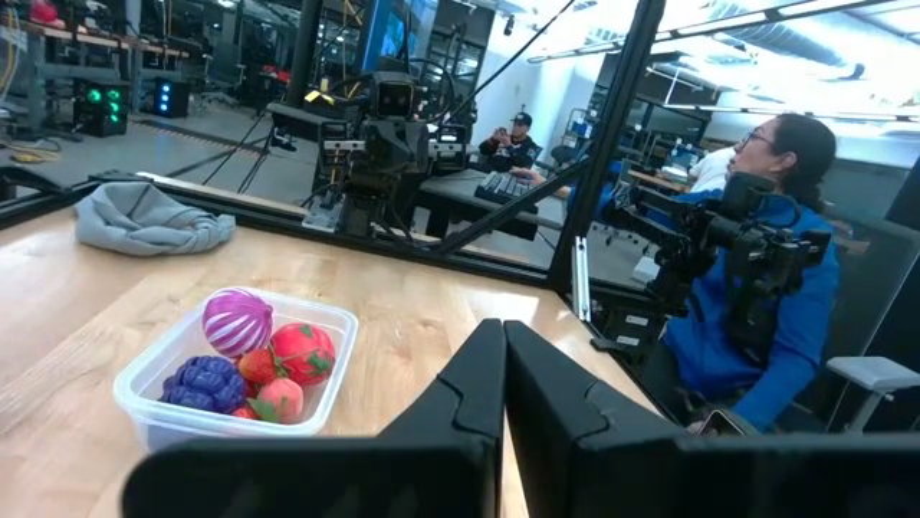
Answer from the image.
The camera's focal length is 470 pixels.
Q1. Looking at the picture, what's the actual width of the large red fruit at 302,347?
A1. approximately 4cm

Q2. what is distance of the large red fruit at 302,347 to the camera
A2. approximately 36cm

